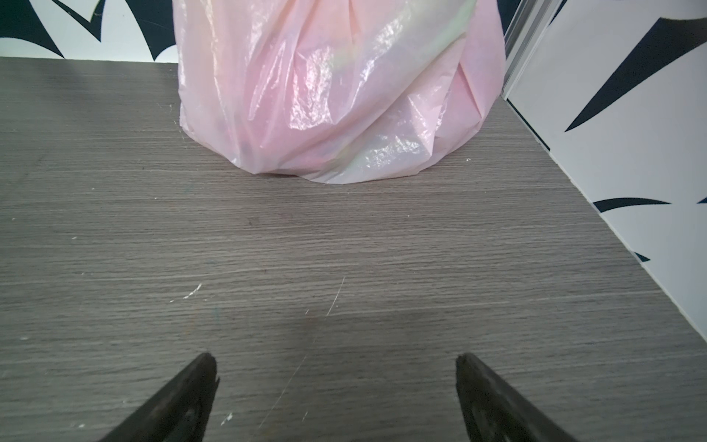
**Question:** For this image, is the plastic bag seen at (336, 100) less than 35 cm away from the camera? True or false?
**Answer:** true

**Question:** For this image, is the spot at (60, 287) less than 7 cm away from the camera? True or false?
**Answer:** false

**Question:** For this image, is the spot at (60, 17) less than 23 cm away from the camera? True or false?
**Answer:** false

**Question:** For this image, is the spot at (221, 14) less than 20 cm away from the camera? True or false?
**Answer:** true

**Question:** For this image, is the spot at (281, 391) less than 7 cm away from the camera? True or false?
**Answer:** false

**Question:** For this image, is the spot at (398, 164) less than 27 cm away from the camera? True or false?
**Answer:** true

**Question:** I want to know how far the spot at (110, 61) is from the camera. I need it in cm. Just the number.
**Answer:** 33.5

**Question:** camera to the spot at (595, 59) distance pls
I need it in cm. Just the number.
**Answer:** 28.4

